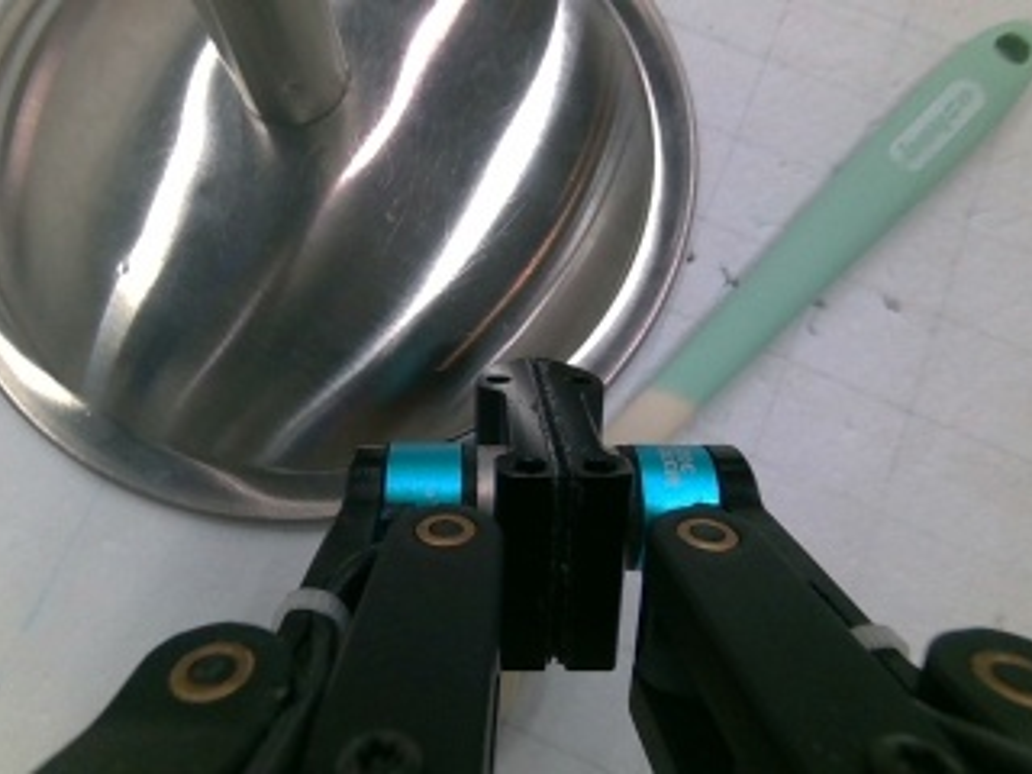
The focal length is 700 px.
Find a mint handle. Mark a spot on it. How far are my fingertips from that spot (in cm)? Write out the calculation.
Where the fingertips would meet: pixel (524, 433), depth ≈ 11.4 cm
Mint handle: pixel (846, 208), depth ≈ 12.9 cm
Ahead = object depth - fingertip depth = 12.9 - 11.4 = 1.5 cm
Right of the fingertips ≈ 6.1 cm
Down from the fingertips ≈ -4.1 cm
Distance = sqrt(ahead^2 + right^2 + down^2) = sqrt(1.5^2 + 6.1^2 + (-4.1)^2) = 7.5 cm
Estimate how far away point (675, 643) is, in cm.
6.4
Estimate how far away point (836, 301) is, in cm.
13.1
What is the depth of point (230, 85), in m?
0.129
